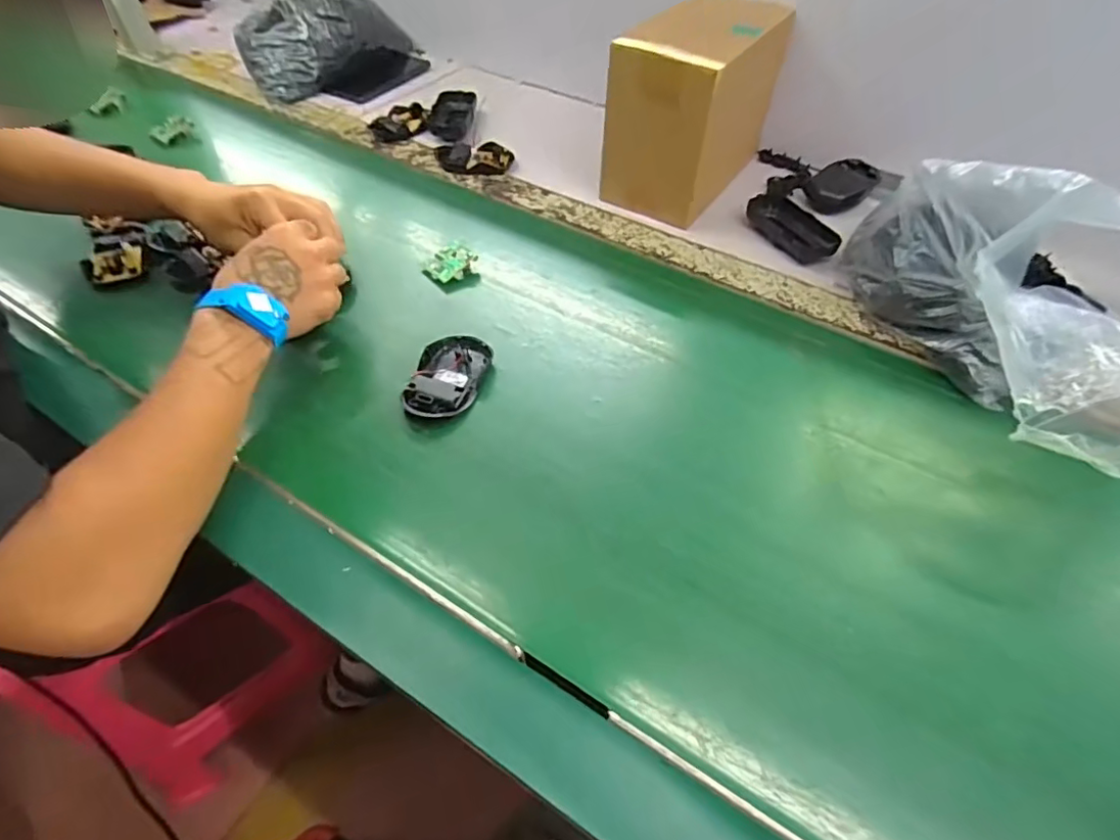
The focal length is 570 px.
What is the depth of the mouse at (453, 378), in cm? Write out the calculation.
Opposite edges: (469, 336), (426, 420)
Actual span ≈ 8.2 cm
Span in the image = sqrt((469 - 426)^2 + (420 - 336)^2) = 94 px
Depth = focal length * actual span / span in the image = 570 * 8.2 / 94 = 49.7 cm
